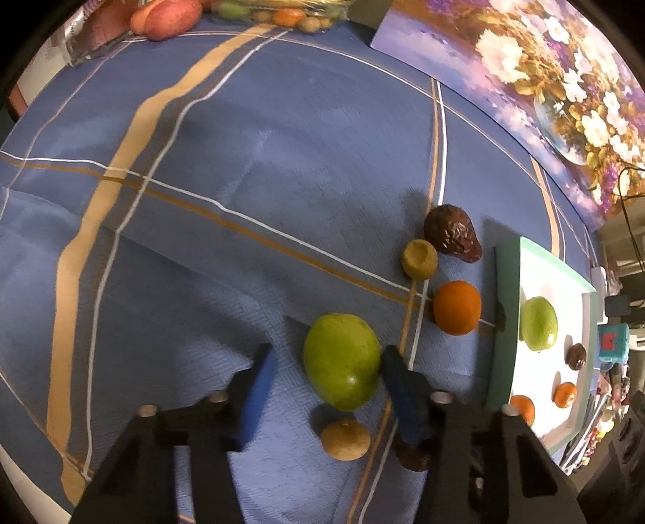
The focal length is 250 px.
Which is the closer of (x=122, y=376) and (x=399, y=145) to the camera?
(x=122, y=376)

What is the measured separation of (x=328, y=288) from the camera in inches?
5.34

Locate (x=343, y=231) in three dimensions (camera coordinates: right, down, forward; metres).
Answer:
(0.010, -0.030, 0.143)

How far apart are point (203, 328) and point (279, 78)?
0.197 metres

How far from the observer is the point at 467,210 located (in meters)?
0.173

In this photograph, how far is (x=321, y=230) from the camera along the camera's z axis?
139mm

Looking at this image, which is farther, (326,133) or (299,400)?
(326,133)

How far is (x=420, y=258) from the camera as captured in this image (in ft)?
0.447

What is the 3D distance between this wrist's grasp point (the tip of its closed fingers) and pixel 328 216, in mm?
75

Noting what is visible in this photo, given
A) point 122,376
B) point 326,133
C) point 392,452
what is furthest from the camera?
point 326,133

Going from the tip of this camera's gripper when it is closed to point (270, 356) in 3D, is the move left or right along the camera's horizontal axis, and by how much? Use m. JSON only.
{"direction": "left", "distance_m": 0.024}

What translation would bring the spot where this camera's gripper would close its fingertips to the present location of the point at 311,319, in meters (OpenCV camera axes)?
(-0.008, -0.016, 0.000)

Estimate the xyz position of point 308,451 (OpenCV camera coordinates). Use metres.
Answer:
(-0.010, 0.097, 0.118)

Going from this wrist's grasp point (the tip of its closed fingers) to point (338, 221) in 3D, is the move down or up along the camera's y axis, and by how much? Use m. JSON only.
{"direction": "up", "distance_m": 0.071}

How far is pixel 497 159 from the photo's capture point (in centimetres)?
20.2

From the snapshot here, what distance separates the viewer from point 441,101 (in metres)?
0.197

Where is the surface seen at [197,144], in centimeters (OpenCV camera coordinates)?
(-8.3, -9.0, 12.6)

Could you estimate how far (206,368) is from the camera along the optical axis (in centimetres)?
11.3

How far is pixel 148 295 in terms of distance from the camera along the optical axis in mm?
109

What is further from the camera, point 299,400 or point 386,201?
point 386,201

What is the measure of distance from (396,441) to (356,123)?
8.82 inches

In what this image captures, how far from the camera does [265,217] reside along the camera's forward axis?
132 mm

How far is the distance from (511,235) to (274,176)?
0.214 m

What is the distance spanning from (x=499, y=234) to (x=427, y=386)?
0.565ft

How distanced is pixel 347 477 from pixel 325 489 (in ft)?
0.055

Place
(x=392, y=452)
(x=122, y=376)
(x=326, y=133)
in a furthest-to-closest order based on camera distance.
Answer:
(x=326, y=133), (x=392, y=452), (x=122, y=376)

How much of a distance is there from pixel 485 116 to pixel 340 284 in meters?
0.317
